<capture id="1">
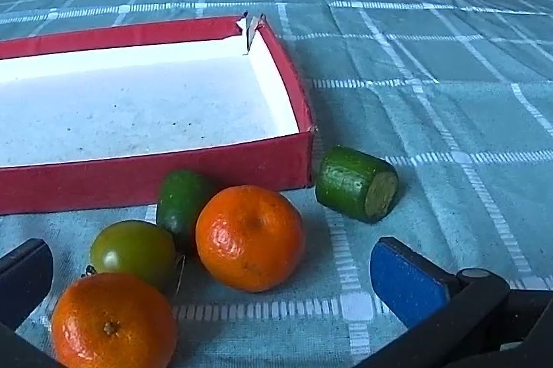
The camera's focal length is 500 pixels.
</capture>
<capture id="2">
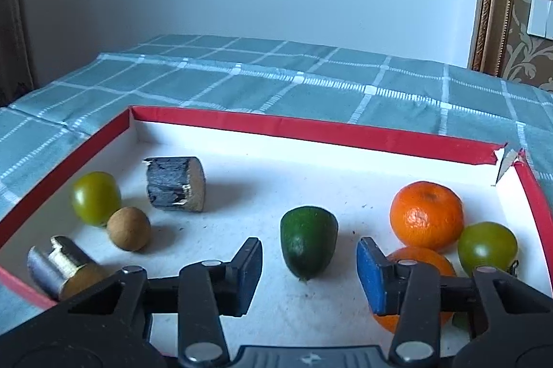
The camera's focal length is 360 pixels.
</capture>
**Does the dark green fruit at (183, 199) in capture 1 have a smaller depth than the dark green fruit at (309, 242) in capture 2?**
No.

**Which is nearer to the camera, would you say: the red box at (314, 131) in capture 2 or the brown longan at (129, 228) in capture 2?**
The brown longan.

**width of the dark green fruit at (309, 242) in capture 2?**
Around 2.8 centimetres.

